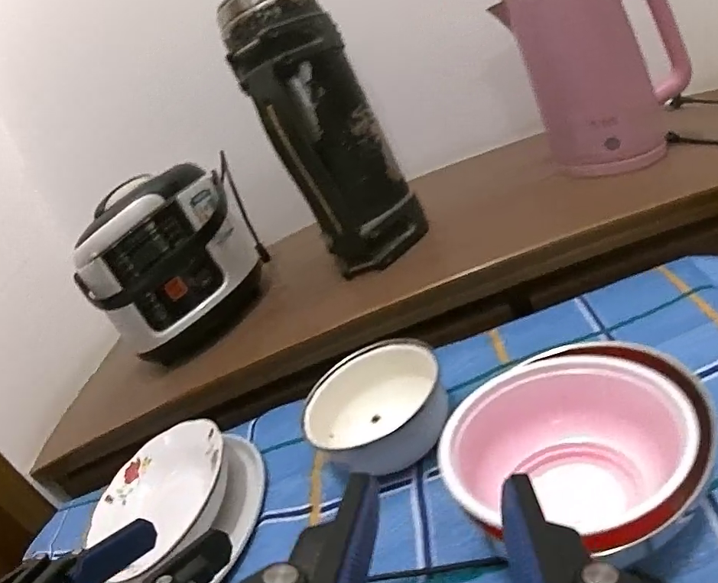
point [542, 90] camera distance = 45.5 centimeters
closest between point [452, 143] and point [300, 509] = point [300, 509]
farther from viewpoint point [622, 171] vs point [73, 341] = point [73, 341]
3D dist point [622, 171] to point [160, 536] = 57.6 centimeters
